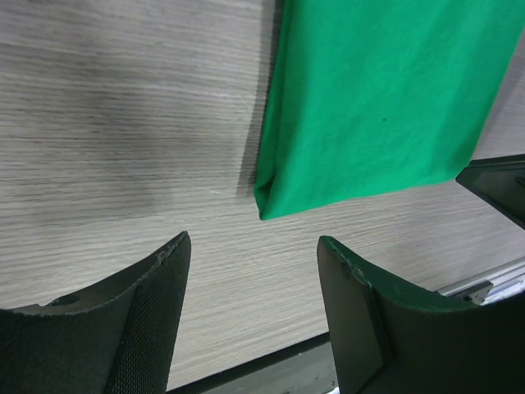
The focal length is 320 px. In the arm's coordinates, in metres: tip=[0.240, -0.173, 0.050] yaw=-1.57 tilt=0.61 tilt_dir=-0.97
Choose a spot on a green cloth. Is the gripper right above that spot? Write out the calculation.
Green cloth: at (385, 85)
Where the gripper would land: (220, 199)
Offset right in the image: about 0.096 m
Offset up in the image: about 0.055 m
Image right, in the arm's axes = (cos(yaw), sin(yaw)) = (cos(-1.57), sin(-1.57)) = (0.001, -1.000)
Image up, in the arm's axes = (-sin(yaw), cos(yaw)) = (1.000, 0.001)
Move = offset right * image right + offset up * image up = 0.096 * (0.001, -1.000) + 0.055 * (1.000, 0.001) = (0.055, -0.096) m
Target = tip + move = (0.240, -0.173) + (0.055, -0.096) = (0.295, -0.269) m
Length of the move = sqrt(0.055^2 + (-0.096)^2) = 0.111 m
Lined up (within 0.02 m)? 0.111 >= 0.02, so no
